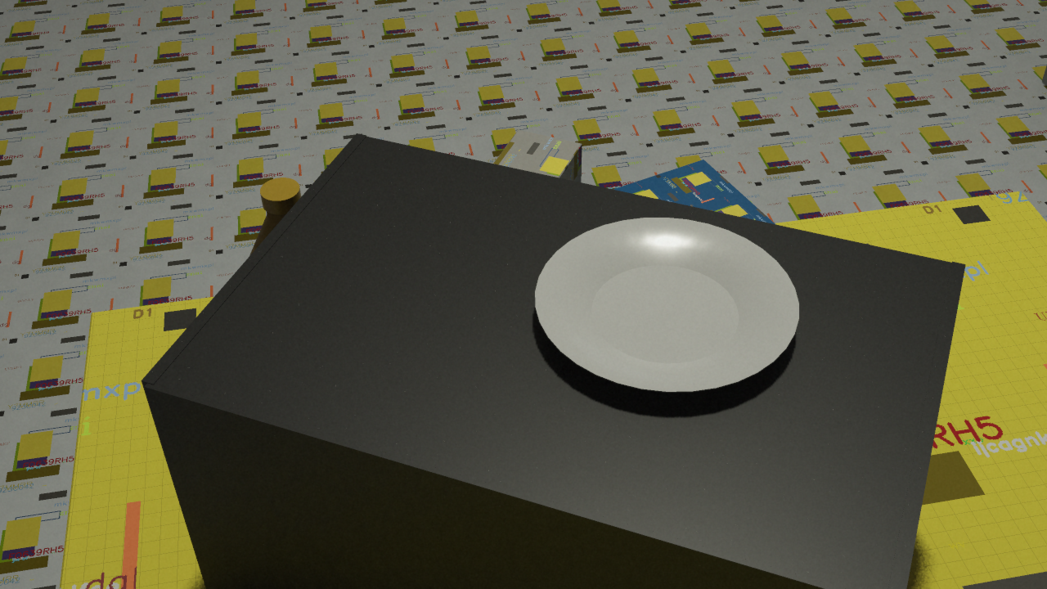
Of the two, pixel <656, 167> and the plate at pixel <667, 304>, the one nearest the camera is the plate at pixel <667, 304>.
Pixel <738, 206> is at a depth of 43.8 inches.
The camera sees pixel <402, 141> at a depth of 103.5 inches.
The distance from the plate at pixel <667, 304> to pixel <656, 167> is 70.5 inches.
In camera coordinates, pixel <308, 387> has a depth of 29.1 inches.
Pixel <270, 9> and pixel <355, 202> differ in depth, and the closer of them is pixel <355, 202>.
